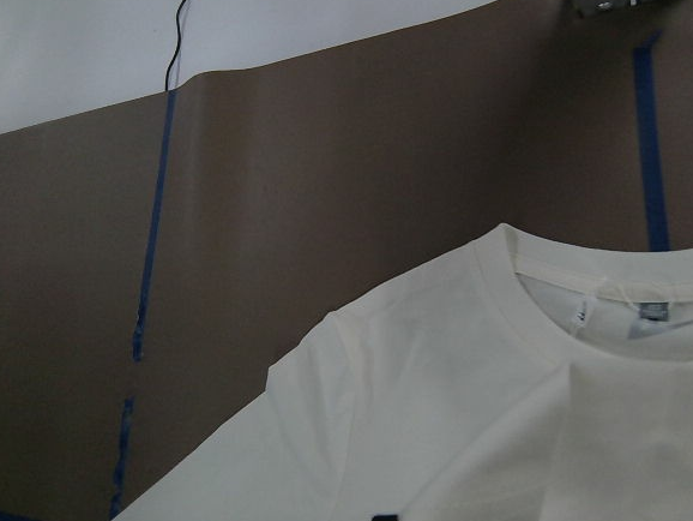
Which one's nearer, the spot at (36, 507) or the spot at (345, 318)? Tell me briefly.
The spot at (345, 318) is closer to the camera.
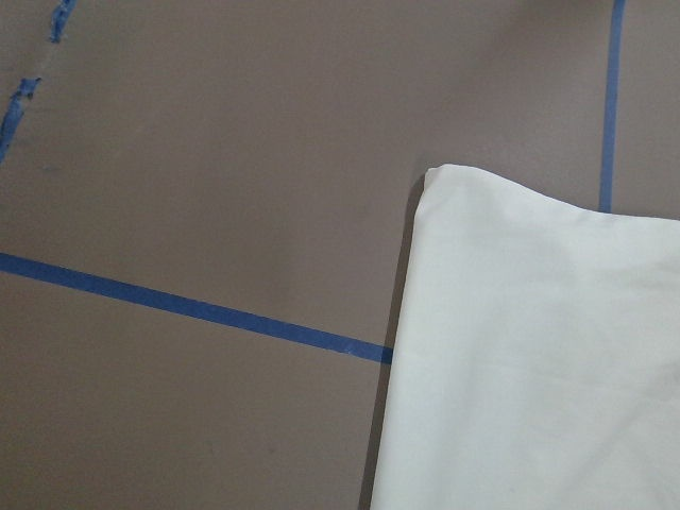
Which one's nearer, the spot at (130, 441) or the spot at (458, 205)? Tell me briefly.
The spot at (130, 441) is closer to the camera.
